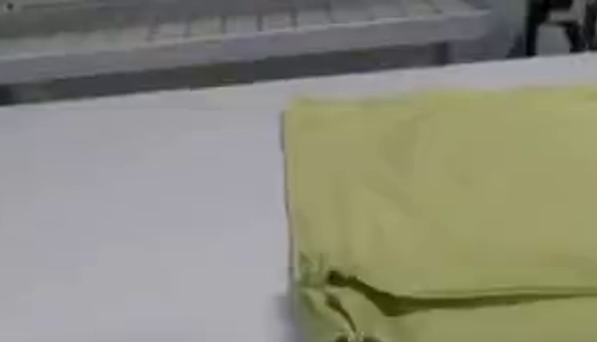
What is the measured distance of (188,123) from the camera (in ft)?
1.581

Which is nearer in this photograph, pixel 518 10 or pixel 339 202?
pixel 339 202

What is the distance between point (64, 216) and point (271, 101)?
0.651 ft

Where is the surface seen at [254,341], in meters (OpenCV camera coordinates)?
(-0.017, 0.068, 0.257)

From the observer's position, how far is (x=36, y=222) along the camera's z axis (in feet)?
1.193

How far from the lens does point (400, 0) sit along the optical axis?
112.5 cm

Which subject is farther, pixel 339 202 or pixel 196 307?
pixel 339 202

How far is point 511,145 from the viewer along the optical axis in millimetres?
387

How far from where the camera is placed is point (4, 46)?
41.19 inches

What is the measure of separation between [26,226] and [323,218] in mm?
165

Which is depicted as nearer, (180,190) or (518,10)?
(180,190)

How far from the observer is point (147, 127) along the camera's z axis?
1.588 feet

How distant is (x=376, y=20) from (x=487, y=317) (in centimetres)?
78.4

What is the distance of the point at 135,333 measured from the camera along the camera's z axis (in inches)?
10.53

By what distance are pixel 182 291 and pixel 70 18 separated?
102.4 cm

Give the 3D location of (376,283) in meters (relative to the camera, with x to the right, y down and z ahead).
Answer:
(0.032, 0.046, 0.265)

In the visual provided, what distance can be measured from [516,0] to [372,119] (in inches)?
23.26

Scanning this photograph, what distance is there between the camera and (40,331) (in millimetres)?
274

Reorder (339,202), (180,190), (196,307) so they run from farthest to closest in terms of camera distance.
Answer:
1. (180,190)
2. (339,202)
3. (196,307)

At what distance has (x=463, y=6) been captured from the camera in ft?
3.452

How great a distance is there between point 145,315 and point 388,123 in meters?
0.213

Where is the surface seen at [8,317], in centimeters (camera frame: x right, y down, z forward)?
(-12.6, 6.4, 28.5)

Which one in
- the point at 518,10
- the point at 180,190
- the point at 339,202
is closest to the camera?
the point at 339,202
